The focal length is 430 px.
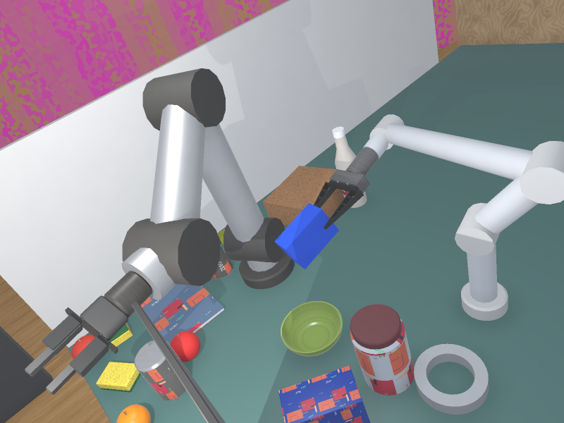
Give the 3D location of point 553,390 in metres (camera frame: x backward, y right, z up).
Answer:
(-0.668, 0.423, -0.279)

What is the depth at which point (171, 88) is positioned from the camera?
2.528ft

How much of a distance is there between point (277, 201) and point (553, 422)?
778mm

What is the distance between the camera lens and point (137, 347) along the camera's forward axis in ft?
3.355

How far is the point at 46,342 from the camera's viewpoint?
0.575 metres

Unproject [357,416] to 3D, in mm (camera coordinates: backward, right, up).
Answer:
(-682, 119, -326)

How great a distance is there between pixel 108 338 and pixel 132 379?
1.243 ft

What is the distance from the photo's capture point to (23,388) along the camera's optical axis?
6.415 feet

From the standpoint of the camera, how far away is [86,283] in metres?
1.219

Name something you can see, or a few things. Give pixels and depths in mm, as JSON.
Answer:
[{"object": "can", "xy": [158, 371], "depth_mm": 820}, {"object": "book", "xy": [182, 310], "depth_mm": 1064}, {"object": "block", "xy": [307, 235], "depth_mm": 932}, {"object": "box", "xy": [302, 194], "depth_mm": 1192}]

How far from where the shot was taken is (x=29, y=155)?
1.045 m

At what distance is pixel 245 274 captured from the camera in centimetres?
106.0

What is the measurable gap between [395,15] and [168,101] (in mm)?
1355

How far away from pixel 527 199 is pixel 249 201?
1.772 ft

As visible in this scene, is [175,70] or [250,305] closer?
[250,305]

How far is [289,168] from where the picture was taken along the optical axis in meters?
1.613

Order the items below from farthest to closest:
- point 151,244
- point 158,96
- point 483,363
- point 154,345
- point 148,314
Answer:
point 148,314 → point 154,345 → point 158,96 → point 483,363 → point 151,244

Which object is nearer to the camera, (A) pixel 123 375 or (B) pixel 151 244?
(B) pixel 151 244
